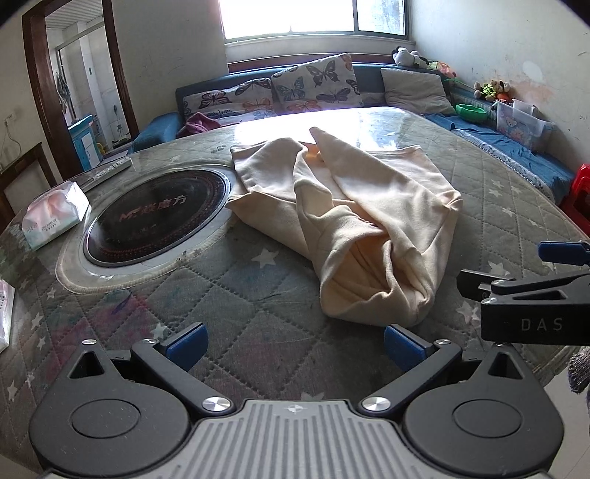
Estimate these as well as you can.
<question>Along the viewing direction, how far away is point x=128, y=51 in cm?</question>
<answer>126.0</answer>
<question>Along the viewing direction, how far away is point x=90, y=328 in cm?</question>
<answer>20.5</answer>
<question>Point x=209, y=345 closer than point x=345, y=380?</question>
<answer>no</answer>
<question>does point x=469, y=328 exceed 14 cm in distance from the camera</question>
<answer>yes</answer>
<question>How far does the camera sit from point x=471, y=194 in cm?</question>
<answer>31.4</answer>
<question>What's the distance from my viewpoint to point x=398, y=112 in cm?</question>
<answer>62.3</answer>
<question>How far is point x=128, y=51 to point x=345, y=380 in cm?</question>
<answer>228.4</answer>
